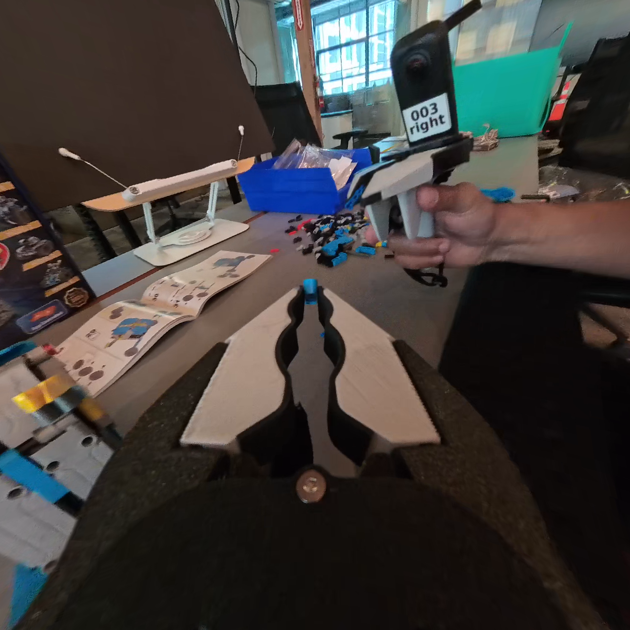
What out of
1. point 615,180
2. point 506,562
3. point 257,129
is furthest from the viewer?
point 615,180

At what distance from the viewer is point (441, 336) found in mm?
273

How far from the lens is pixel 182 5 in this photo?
46.6 centimetres

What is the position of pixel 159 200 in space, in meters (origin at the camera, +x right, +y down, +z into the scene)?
(-1.394, -1.031, 2.377)

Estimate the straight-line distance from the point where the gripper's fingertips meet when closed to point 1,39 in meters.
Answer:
0.552

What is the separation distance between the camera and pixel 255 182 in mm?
660

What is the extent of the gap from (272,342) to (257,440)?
0.035 m

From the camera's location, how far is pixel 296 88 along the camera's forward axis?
164.8 cm

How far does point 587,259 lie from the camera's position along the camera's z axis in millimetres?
273

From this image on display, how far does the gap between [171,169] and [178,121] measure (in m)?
0.089

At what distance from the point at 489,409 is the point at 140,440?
0.673 feet

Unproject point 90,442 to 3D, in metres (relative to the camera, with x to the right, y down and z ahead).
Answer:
(-0.127, 0.072, 0.150)

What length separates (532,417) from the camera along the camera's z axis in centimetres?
17.4

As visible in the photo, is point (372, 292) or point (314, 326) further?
point (372, 292)

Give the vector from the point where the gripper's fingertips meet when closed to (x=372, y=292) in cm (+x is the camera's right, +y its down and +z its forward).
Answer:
(7.6, -1.5, 19.6)

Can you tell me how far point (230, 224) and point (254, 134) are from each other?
0.200 meters

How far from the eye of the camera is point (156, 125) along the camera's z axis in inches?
17.45

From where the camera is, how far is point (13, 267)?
338 mm

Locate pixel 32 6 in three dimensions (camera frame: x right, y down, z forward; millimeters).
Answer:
(-377, -413, 353)

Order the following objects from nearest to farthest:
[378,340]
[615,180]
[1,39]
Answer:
[378,340]
[1,39]
[615,180]

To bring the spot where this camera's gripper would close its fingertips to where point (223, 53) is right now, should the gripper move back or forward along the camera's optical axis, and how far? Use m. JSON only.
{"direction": "forward", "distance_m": 0.360}

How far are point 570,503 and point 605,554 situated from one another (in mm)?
20

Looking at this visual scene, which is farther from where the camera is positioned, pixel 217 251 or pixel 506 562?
pixel 217 251

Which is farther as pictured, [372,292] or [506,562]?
[372,292]

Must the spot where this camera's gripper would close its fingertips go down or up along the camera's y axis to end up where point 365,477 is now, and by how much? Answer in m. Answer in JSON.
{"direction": "down", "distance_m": 0.049}

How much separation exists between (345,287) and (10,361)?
313 millimetres

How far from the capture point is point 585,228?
262mm
